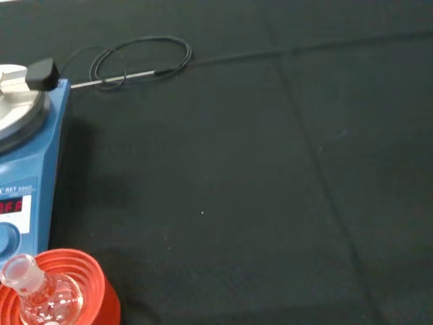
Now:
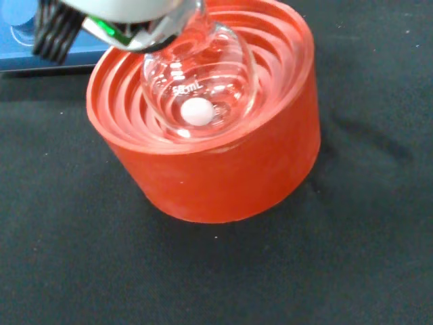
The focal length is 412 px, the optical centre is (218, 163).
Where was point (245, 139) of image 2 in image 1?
out of view
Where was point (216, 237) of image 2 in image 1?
out of view
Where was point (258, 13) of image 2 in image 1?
[77, 258]
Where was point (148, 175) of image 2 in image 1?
out of view
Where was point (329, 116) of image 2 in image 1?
[123, 296]
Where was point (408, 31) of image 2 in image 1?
[163, 235]
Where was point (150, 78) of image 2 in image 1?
[22, 311]
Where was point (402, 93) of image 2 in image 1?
[159, 277]
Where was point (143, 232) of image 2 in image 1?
out of view
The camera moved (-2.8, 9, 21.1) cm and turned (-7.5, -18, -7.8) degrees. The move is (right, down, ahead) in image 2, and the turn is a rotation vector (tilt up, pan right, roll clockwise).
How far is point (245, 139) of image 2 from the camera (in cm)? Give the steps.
Same point in image 1: out of view, so can't triangulate
Depth ≈ 14.1 cm
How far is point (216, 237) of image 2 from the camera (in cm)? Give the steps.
Same point in image 1: out of view, so can't triangulate
Depth ≈ 17.5 cm
